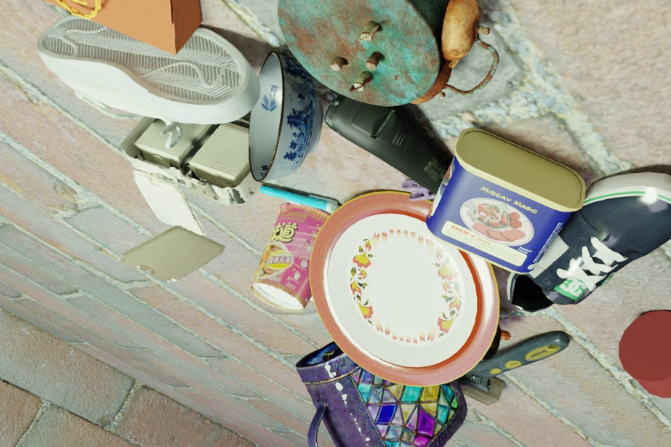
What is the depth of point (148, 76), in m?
0.57
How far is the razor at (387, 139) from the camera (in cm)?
60.2
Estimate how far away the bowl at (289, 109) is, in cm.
58.6
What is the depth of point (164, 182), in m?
0.61
